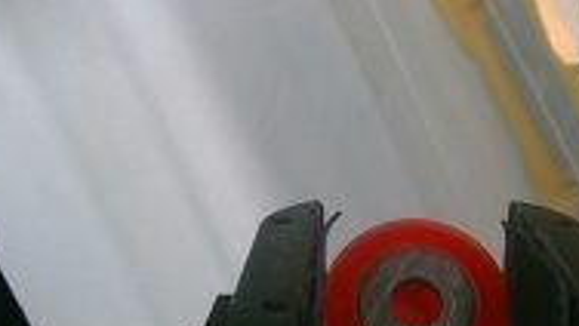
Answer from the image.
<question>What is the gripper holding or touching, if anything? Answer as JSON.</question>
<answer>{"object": "red ring with a grey metal centre"}</answer>
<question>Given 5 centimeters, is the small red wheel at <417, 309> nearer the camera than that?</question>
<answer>no</answer>
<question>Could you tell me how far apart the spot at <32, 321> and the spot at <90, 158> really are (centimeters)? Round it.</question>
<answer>approximately 11 centimeters</answer>
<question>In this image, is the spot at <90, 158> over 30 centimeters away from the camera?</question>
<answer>yes</answer>
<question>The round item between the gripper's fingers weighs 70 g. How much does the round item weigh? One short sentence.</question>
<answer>It weighs 70 g.</answer>
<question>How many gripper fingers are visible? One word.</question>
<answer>Two</answer>
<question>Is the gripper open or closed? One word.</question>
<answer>Open</answer>
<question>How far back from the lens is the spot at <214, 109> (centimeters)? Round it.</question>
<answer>approximately 42 centimeters</answer>
